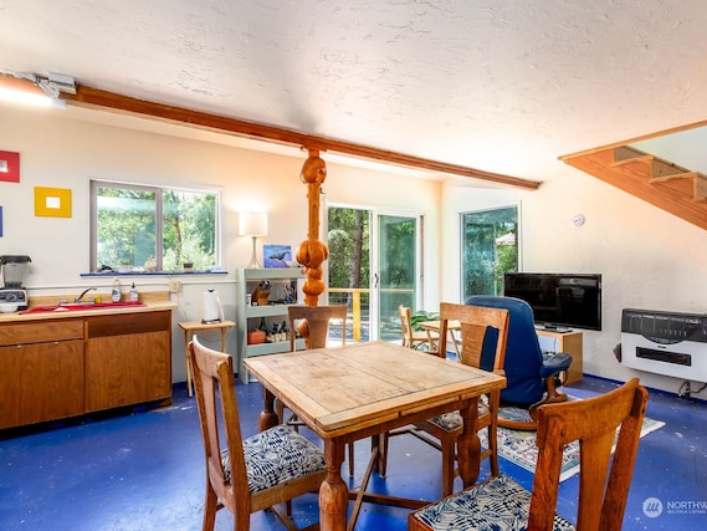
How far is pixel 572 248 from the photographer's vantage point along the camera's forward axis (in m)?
4.44

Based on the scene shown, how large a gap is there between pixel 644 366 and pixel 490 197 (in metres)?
2.68

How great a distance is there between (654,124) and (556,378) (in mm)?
2062

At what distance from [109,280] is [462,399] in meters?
3.38

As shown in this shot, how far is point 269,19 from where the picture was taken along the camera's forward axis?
163 cm

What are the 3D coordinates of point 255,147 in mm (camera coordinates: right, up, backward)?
(-1118, 1337, -4180)

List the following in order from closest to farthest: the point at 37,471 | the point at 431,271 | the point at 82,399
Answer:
1. the point at 37,471
2. the point at 82,399
3. the point at 431,271

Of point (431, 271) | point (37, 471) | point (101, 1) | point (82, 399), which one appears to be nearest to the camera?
point (101, 1)

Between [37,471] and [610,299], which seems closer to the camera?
[37,471]

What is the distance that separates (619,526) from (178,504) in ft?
6.53

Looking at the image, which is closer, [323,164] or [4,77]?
[4,77]

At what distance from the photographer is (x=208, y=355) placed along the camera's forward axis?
51.7 inches

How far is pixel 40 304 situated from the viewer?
3153 millimetres

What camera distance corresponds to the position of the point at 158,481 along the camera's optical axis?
2.16 m

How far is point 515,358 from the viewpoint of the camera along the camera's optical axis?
2.81 meters

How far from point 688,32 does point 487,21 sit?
96cm

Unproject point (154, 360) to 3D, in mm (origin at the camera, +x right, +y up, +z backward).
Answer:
(-1726, -818, -3169)

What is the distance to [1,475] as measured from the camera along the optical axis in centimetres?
220

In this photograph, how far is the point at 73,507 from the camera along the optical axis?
1.92 metres

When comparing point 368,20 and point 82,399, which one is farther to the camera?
point 82,399

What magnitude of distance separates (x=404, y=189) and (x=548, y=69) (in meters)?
3.51

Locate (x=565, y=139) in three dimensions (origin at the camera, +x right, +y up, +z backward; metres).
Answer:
(1.79, 1.06, -3.19)

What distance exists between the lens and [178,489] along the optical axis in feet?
6.88
